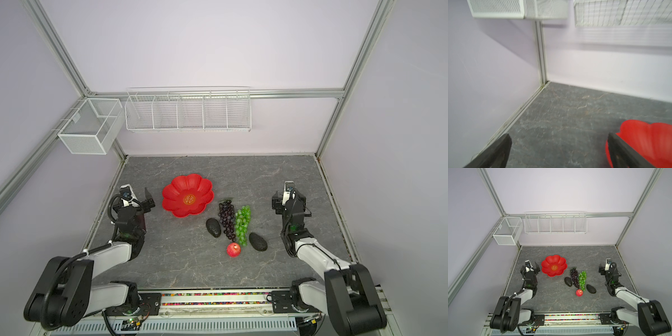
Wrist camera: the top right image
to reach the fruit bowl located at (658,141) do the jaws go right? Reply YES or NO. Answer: YES
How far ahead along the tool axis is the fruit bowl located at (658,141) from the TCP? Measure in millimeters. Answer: About 90 mm along the axis.
